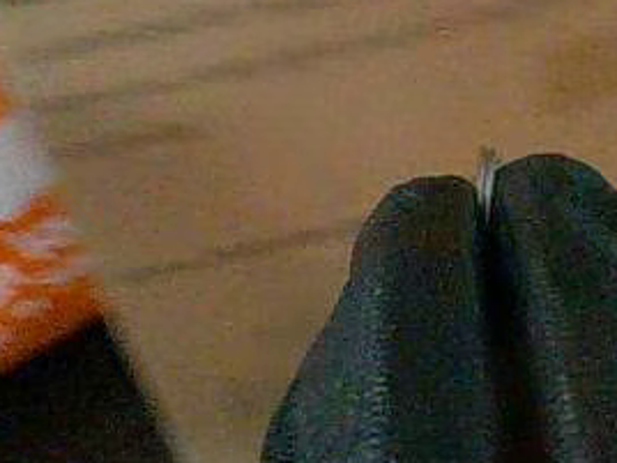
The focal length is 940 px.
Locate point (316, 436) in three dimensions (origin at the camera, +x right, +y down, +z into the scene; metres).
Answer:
(0.001, 0.014, 0.065)

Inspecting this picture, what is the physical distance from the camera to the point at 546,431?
63 millimetres

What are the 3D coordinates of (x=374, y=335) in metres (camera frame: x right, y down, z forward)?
(0.005, 0.007, 0.068)

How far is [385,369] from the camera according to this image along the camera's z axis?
6.5 centimetres

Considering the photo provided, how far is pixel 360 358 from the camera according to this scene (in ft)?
0.222

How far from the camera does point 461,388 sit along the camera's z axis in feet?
0.212

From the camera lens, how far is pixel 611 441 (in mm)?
60

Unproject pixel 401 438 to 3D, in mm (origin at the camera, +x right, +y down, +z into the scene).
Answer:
(6, 13, 61)

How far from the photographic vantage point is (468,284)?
0.242 feet

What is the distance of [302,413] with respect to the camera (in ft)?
0.223

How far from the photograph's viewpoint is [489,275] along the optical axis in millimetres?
82

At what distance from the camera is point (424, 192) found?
0.087 metres
